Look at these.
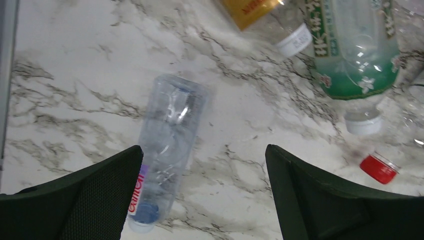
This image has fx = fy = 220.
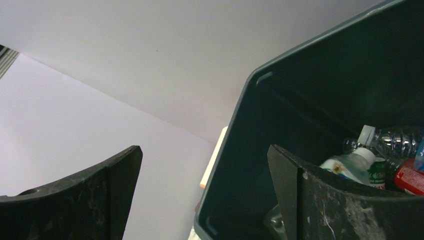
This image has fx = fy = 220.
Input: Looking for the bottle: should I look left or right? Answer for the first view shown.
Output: right
